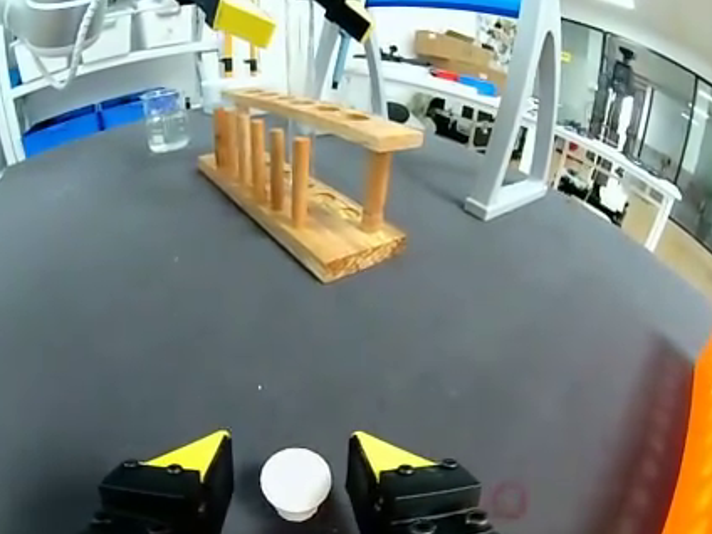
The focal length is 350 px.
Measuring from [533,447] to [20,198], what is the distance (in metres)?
0.57

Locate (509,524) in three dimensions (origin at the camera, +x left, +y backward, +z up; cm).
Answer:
(-6.6, -10.2, -9.6)

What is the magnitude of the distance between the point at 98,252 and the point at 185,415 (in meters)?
0.17

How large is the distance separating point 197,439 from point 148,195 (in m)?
0.26

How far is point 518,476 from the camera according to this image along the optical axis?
121 mm

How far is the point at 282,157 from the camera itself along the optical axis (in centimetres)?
23.1

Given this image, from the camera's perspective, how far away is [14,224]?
0.25 m

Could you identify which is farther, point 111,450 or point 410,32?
point 410,32

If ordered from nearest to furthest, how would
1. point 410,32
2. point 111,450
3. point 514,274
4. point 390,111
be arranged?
point 111,450, point 514,274, point 390,111, point 410,32

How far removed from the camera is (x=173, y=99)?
0.38 meters

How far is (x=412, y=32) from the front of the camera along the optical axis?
293.3 centimetres

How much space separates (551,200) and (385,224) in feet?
0.92

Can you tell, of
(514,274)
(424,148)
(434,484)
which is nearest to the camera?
(434,484)

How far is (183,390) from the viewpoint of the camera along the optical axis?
5.38 inches

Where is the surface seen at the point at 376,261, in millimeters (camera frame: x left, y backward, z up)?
(-14, -231, 4)

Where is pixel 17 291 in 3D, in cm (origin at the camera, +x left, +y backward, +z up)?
(24.3, -17.0, -0.9)

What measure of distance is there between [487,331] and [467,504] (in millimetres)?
127

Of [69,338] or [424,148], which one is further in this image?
[424,148]

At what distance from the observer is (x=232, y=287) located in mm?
197

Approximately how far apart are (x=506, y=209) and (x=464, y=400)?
0.24 m

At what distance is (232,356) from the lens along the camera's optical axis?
157 mm

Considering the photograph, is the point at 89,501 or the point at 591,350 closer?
the point at 89,501

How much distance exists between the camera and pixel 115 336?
0.15 m
